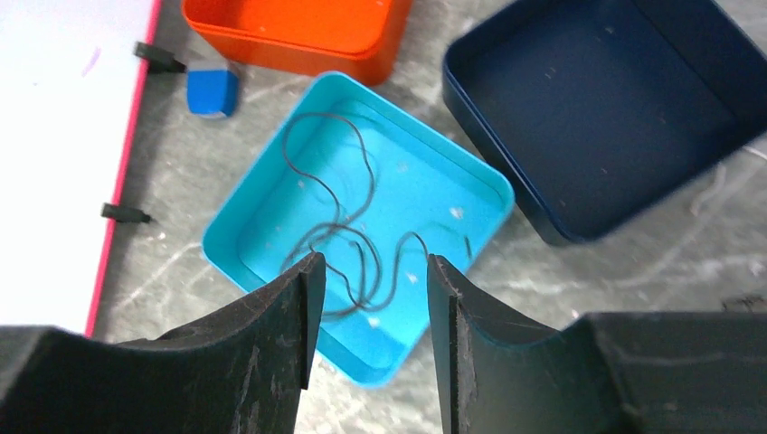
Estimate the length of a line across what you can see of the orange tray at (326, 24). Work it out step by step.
Physical span ~ 17.5 cm
Edge pixels: (208, 42), (399, 42)
Apparent span = 399 - 208 = 191 px
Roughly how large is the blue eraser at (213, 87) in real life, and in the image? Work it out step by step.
Physical span ~ 5.4 cm
Edge pixels: (213, 61), (213, 117)
Apparent span = 117 - 61 = 56 px
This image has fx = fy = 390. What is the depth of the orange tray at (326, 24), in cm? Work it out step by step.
Distance = focal length * physical span / apparent span = 390 * 17.5 / 191 = 35.7 cm
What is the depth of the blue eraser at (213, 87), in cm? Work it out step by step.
Distance = focal length * physical span / apparent span = 390 * 5.4 / 56 = 37.6 cm
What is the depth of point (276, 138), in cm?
31.1
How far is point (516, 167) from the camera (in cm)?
28.2
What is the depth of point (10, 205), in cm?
32.1
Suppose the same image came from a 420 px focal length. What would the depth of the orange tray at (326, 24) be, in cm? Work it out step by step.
Distance = focal length * physical span / apparent span = 420 * 17.5 / 191 = 38.5 cm
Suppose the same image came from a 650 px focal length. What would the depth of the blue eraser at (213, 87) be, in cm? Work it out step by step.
Distance = focal length * physical span / apparent span = 650 * 5.4 / 56 = 62.7 cm
